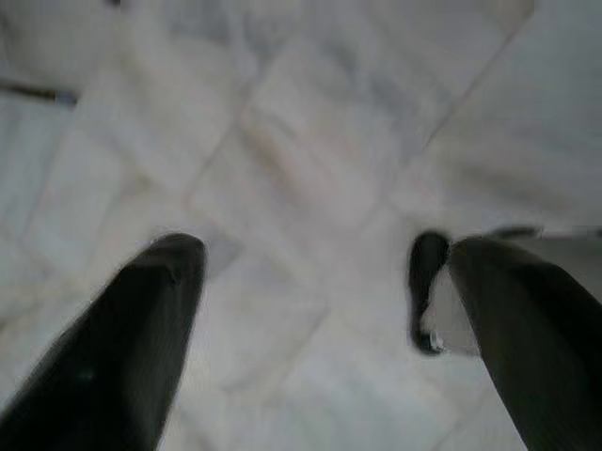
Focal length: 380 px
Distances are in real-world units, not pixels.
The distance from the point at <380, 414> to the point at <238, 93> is 59 centimetres.
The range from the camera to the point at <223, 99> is 66 centimetres.
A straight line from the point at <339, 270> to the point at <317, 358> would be 16 centimetres long.
